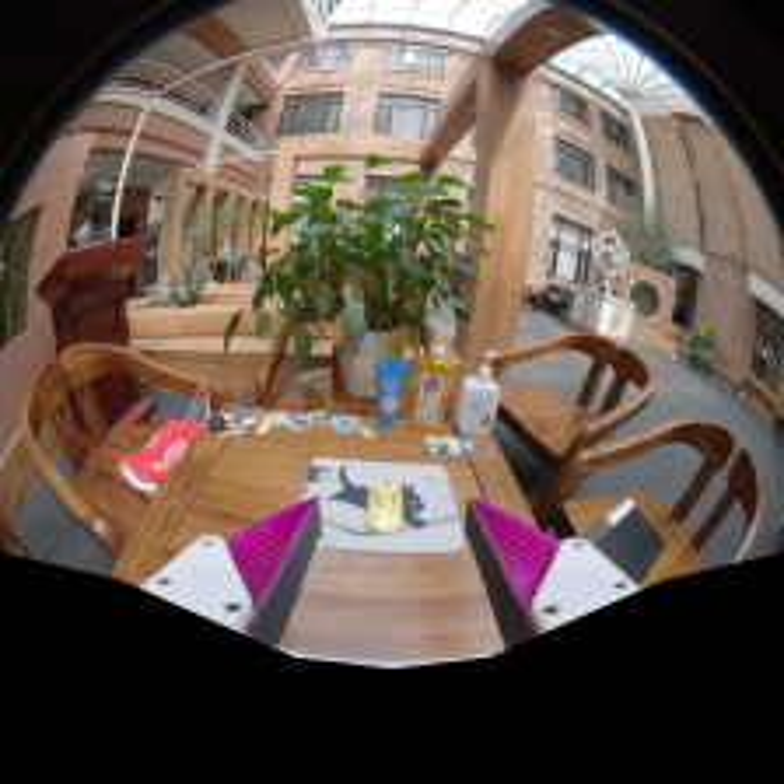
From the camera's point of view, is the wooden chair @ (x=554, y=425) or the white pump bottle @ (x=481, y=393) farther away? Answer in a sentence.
Of the white pump bottle @ (x=481, y=393) and the wooden chair @ (x=554, y=425), the one sitting further away is the wooden chair.
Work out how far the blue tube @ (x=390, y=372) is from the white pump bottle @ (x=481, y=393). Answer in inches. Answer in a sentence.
Measured in 3D, the distance from the blue tube @ (x=390, y=372) to the white pump bottle @ (x=481, y=393) is 8.0 in.
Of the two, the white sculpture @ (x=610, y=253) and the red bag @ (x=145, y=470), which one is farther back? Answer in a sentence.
Checking the white sculpture @ (x=610, y=253) against the red bag @ (x=145, y=470), the farther from the camera turns out to be the white sculpture.
